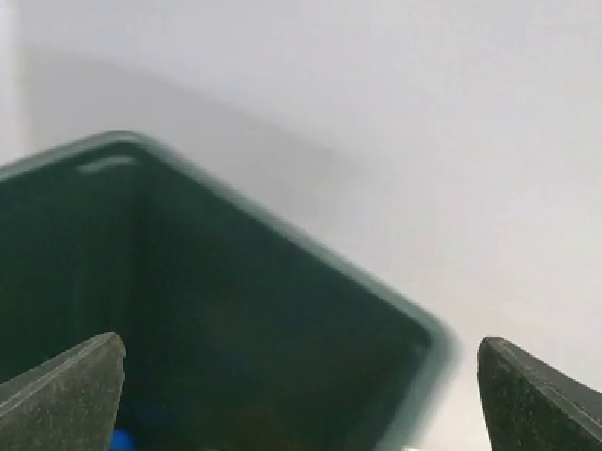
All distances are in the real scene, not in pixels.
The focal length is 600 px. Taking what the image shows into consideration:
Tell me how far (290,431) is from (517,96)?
0.972ft

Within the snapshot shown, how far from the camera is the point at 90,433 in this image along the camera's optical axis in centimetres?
12.7

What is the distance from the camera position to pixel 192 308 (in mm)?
447

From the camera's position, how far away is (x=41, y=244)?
1.257ft

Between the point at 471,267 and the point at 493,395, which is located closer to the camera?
the point at 493,395

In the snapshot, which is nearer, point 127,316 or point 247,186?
point 127,316

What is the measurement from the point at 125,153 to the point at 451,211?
258 mm

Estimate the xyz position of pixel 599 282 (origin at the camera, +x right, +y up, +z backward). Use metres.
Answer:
(0.250, -0.048, -0.485)

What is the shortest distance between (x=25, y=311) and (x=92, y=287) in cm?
5.4

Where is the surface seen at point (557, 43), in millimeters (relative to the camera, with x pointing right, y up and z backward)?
(171, 121, -400)

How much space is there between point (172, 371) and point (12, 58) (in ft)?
0.96

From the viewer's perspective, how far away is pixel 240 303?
0.42 metres

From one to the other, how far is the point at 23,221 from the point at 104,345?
0.839 ft

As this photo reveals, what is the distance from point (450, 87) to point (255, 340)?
231 mm

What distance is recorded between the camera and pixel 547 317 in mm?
521

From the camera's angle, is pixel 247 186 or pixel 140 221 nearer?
pixel 140 221

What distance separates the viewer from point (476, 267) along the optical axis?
516 millimetres

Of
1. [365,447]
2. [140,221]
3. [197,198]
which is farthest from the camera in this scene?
[140,221]

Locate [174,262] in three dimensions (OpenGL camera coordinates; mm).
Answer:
(-91, -28, -437)

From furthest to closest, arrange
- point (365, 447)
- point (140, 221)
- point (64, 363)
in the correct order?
point (140, 221) → point (365, 447) → point (64, 363)

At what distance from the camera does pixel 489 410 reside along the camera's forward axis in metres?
0.14

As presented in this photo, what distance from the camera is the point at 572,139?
43.1 cm

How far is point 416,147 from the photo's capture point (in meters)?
0.47
